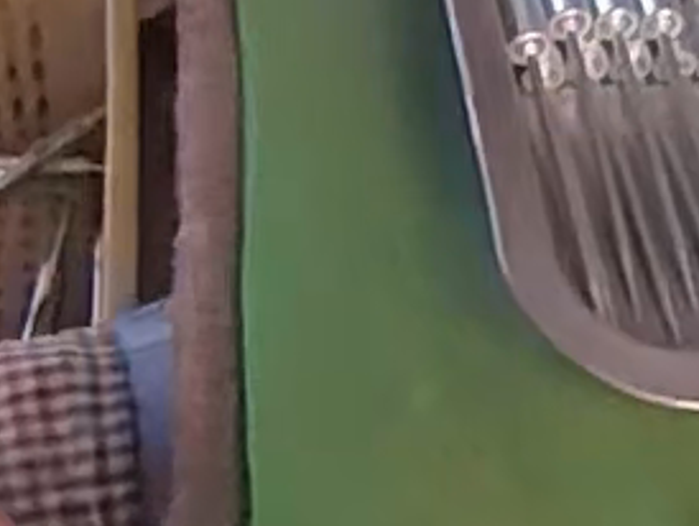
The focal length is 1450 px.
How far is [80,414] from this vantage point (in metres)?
0.48

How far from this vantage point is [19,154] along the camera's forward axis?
3.435ft

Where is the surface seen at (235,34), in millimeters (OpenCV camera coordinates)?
(-31, -63, 398)

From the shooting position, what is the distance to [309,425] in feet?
1.09

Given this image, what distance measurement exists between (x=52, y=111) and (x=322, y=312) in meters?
0.74

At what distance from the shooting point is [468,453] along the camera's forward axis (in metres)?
0.32

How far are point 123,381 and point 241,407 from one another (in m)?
0.17

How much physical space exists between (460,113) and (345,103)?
31 millimetres

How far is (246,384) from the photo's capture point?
0.34m

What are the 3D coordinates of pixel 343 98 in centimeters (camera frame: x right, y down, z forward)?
(-0.2, -4.2, 37.3)

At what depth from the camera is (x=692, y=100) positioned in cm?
41.0

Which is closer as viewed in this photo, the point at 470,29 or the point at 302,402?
the point at 302,402

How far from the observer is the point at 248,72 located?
38.5 centimetres

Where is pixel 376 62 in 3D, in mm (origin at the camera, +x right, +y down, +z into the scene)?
(7, -52, 377)

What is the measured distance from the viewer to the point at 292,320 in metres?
0.35

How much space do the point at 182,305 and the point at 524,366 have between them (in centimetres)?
8.4

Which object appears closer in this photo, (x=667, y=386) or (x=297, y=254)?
(x=667, y=386)

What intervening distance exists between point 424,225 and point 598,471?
7.0 cm

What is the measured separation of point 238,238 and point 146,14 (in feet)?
2.17

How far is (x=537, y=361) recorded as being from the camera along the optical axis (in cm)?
33.5
